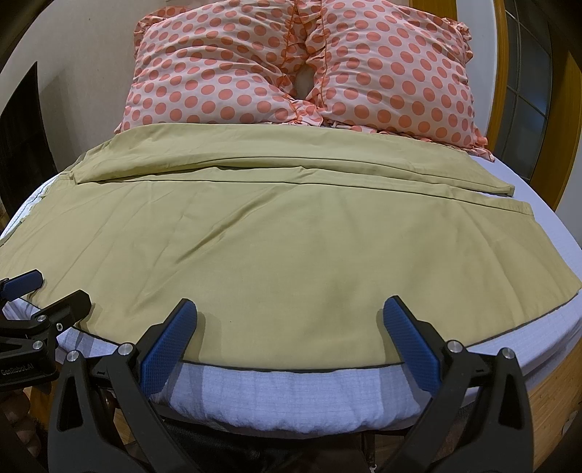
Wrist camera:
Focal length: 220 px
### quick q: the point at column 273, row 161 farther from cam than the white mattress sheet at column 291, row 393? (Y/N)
Y

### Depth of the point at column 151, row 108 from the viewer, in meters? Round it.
0.35 meters

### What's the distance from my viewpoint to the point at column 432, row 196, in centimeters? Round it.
20 centimeters

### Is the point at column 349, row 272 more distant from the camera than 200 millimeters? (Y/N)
N

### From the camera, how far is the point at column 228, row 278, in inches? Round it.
5 inches

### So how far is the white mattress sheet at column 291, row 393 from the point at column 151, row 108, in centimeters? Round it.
53 centimeters

